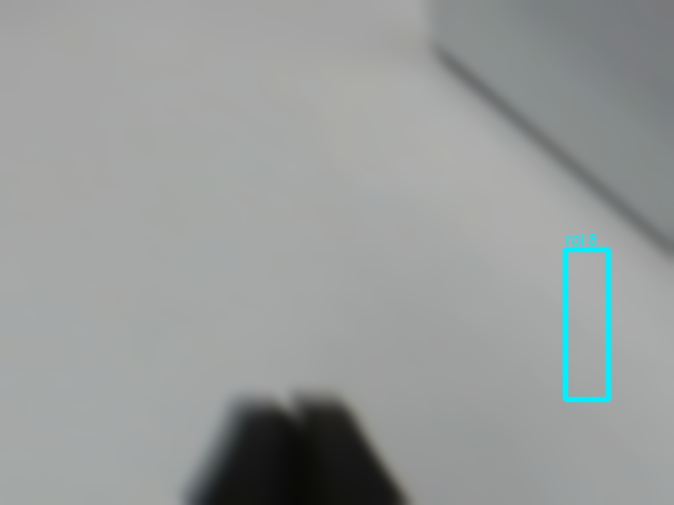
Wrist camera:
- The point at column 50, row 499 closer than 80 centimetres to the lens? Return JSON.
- {"answer": true}
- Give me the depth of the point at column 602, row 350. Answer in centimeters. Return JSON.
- {"answer_cm": 36.9}
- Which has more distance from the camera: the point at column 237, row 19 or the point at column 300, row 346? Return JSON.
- {"answer": "point at column 237, row 19"}
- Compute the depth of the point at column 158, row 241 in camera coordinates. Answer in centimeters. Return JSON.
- {"answer_cm": 40.1}
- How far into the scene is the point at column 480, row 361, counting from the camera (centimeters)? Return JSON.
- {"answer_cm": 36.7}
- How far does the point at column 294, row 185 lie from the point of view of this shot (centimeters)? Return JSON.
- {"answer_cm": 41.7}
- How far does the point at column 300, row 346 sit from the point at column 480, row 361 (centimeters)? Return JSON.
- {"answer_cm": 5.3}
